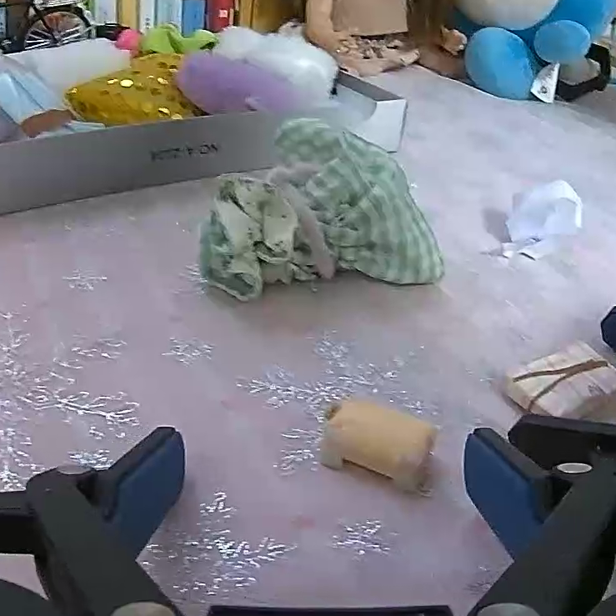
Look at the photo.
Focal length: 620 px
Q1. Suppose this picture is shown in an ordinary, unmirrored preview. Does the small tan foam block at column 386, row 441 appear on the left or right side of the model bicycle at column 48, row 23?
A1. Right.

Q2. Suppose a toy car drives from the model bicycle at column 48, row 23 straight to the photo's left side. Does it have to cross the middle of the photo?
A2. No.

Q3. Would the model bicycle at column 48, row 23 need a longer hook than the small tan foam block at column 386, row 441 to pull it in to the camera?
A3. Yes.

